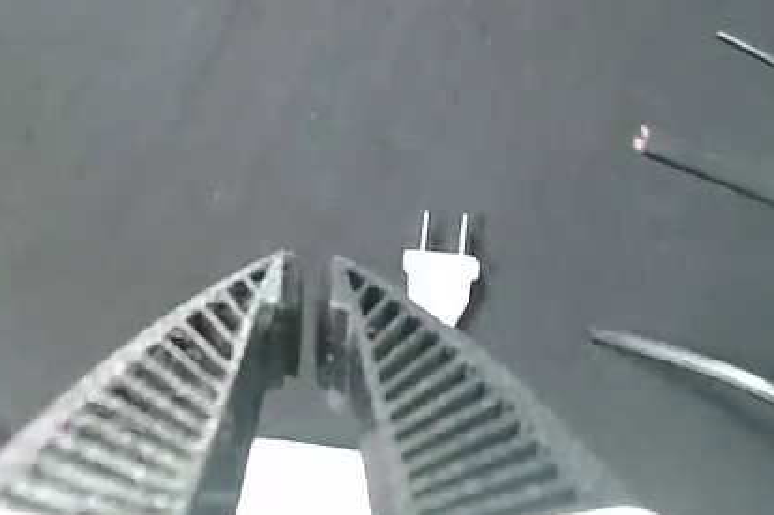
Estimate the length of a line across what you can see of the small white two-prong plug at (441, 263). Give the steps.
Real span ≈ 2.4 cm
Edges: (406, 250), (476, 277)
Span in the image = √((476 − 406)² + (277 − 250)²) = 75 px
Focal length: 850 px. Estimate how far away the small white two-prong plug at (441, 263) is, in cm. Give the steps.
Depth = focal length × real span ÷ span in the image = 850 × 2.4 ÷ 75 = 27.2 cm
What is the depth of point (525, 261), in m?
0.270
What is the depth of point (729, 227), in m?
0.260
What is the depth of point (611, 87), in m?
0.281
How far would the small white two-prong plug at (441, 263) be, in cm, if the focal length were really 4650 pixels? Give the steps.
Depth = focal length × real span ÷ span in the image = 4650 × 2.4 ÷ 75 = 148.8 cm
